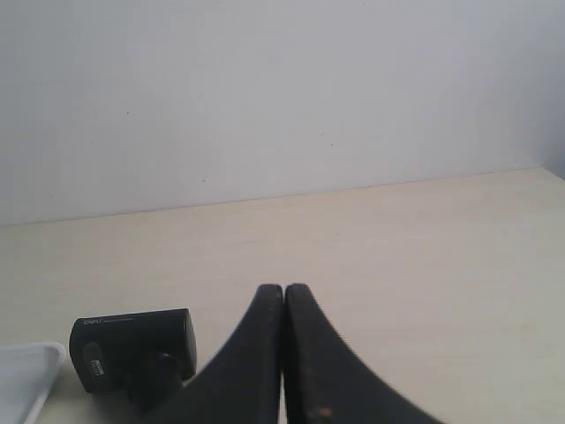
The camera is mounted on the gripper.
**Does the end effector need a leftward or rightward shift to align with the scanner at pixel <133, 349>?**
left

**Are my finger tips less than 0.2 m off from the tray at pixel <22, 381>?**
no

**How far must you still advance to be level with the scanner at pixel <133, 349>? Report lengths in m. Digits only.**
0.186

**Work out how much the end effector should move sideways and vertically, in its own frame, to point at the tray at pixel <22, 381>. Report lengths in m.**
0.234 left, 0.227 down

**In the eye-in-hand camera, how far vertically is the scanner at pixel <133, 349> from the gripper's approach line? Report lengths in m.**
0.166 down

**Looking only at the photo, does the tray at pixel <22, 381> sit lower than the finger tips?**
yes

